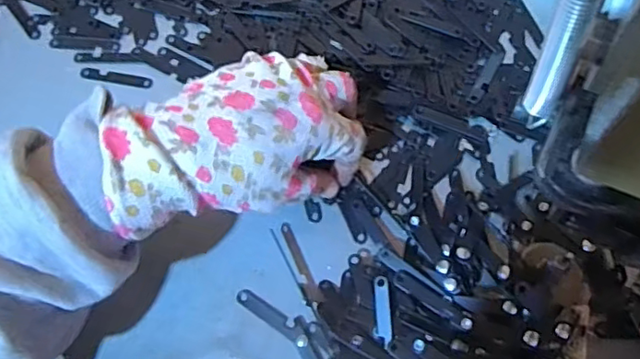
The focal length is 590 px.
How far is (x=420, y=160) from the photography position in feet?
1.275

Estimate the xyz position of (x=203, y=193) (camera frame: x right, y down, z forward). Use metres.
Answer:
(-0.056, 0.007, 0.300)

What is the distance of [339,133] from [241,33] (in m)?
0.144

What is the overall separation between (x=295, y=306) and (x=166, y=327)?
7.7 centimetres

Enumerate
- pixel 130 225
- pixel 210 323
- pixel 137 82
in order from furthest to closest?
1. pixel 137 82
2. pixel 210 323
3. pixel 130 225

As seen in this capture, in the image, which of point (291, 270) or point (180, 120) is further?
point (291, 270)

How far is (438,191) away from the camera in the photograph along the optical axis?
378mm

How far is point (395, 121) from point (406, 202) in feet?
0.190

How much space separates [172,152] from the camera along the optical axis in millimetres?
289

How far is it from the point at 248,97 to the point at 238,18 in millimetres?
145

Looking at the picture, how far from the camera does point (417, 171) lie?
386 mm

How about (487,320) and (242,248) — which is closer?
(487,320)

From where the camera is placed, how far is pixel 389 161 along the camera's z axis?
390mm

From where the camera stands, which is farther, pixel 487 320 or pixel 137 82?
pixel 137 82

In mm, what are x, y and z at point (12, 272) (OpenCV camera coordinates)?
(-134, 41, 277)

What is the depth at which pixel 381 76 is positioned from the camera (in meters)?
0.398

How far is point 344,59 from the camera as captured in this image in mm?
405

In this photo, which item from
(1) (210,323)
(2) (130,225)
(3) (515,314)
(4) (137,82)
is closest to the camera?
(2) (130,225)

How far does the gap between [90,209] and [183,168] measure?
4.4 centimetres

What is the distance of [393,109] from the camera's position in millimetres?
397

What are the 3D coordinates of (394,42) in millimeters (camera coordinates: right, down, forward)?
(52, -95, 406)

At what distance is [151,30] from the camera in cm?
44.2

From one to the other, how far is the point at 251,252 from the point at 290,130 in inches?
4.06
